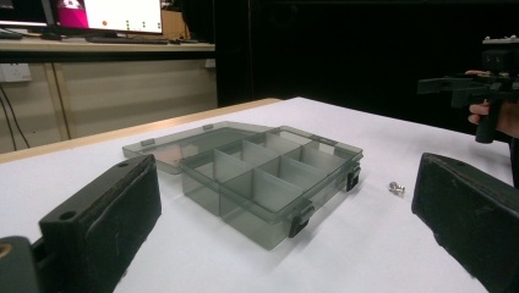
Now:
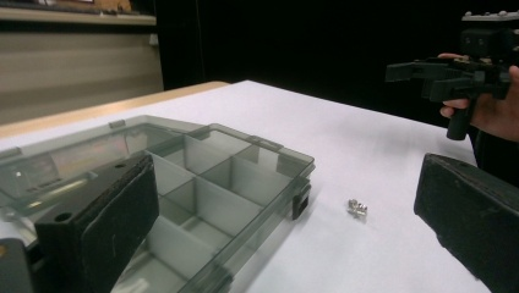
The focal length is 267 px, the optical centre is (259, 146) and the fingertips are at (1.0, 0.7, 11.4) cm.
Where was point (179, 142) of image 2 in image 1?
[260, 137]
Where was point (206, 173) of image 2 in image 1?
[287, 154]
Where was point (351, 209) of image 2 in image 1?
[392, 188]
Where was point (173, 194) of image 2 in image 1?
[264, 166]
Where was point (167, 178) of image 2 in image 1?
[258, 157]
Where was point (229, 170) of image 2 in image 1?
[300, 155]
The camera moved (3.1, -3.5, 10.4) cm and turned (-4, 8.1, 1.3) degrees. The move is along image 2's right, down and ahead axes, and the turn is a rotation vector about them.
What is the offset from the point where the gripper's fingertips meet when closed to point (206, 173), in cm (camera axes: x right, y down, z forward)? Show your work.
In image 1: (287, 154)
Lens distortion: small
With the camera's turn undone = (287, 154) rotated by (4, -8.1, -1.3) degrees = (249, 135)
Shift in x = 249 − 206 = 43 px
Pixels from centre = 249 − 259 = -10 px
Depth = (focal length × move right − pixels from centre × move ahead) / shift = (267 × 3.1 − (-10) × 10.4) / 43 = (827.7 − (-104)) / 43 = 931.7 / 43 = 21.7 cm
Right of the camera = (x − centre x) × depth / focal length = (206 − 259) × 21.7 / 267 = -4.3 cm
Down from the camera = (y − centre y) × depth / focal length = (173 − 146) × 21.7 / 267 = 2.2 cm
Offset = (right, down, depth) − fingertips = (-4.3, 2.2, 21.7) − (1.0, 0.7, 11.4) = (-5.3, 1.5, 10.3) cm
Between the fingers? no
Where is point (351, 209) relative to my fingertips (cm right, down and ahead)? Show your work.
In image 1: (392, 188)
Lens distortion: small
With the camera's turn undone = (392, 188) rotated by (4, -8.1, -1.3) degrees = (348, 165)
Shift in y = 165 − 209 = -44 px
Pixels from centre = 165 − 146 = 19 px
Depth = (focal length × move down − pixels from centre × move ahead) / shift = (267 × (-3.5) − 19 × 10.4) / (-44) = (-934.5 − 197.6) / (-44) = -1132.1 / (-44) = 25.7 cm
Right of the camera = (x − centre x) × depth / focal length = (351 − 259) × 25.7 / 267 = 8.9 cm
Down from the camera = (y − centre y) × depth / focal length = (209 − 146) × 25.7 / 267 = 6.1 cm
Offset = (right, down, depth) − fingertips = (8.9, 6.1, 25.7) − (1.0, 0.7, 11.4) = (7.9, 5.4, 14.3) cm
Between the fingers? no
